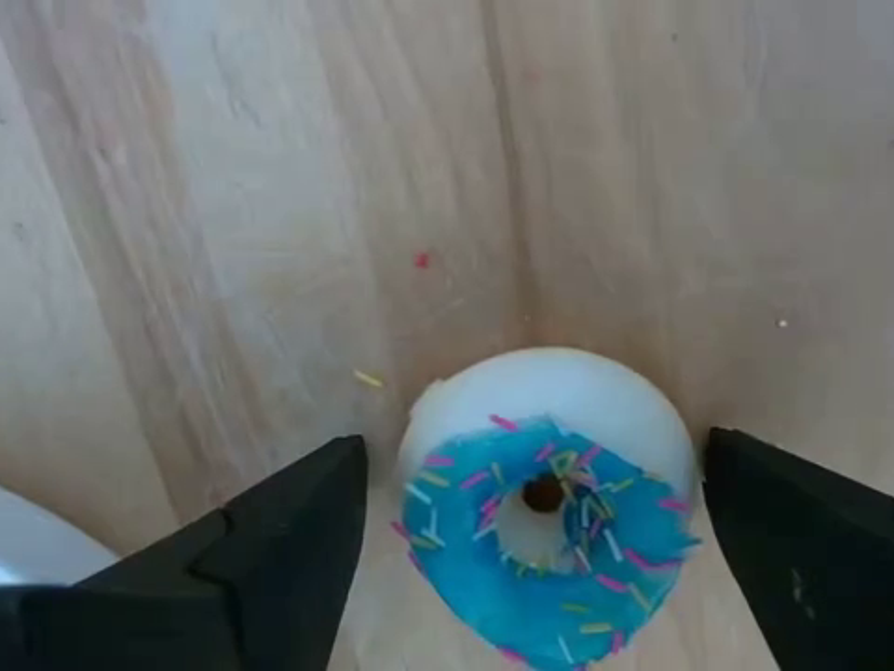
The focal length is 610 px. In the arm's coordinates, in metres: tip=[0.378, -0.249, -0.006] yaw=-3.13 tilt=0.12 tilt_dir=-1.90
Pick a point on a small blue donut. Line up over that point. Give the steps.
Small blue donut: at (546, 513)
Spot straight below the gripper: (530, 446)
Error right in the image ≈ 0.002 m
Error up in the image ≈ -0.007 m
Image right, in the arm's axes = (cos(yaw), sin(yaw)) = (cos(-3.13), sin(-3.13)) = (-1.000, -0.012)
Image up, in the arm's axes = (-sin(yaw), cos(yaw)) = (0.012, -1.000)
Move = error right × image right + error up × image up = 0.002 × (-1.000, -0.012) + (-0.007) × (0.012, -1.000) = (-0.002, 0.007) m
New position = tip + move = (0.378, -0.249) + (-0.002, 0.007) = (0.376, -0.242) m
Distance to move = √((-0.002)² + 0.007²) = 0.007 m
Lined up to begin with (within 0.02 m)? 0.007 < 0.02, so yes
